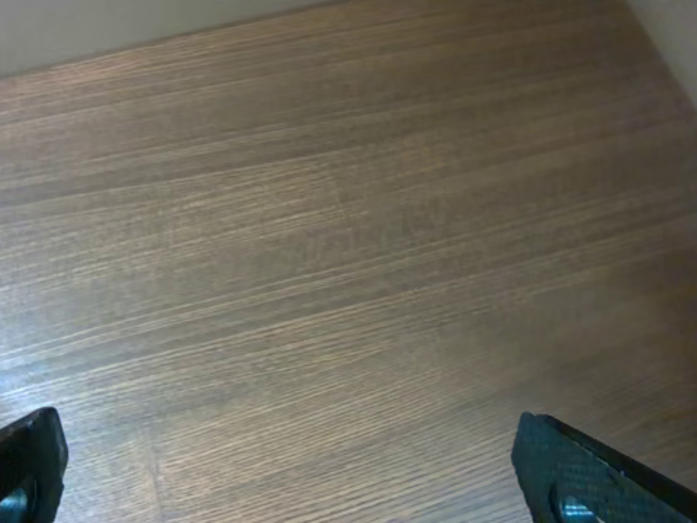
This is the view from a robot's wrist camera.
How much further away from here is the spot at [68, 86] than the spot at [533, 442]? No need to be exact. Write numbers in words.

twenty-six centimetres

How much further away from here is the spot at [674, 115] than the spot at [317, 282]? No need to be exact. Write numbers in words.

ten centimetres

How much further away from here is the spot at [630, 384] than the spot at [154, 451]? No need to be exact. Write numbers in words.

seven centimetres

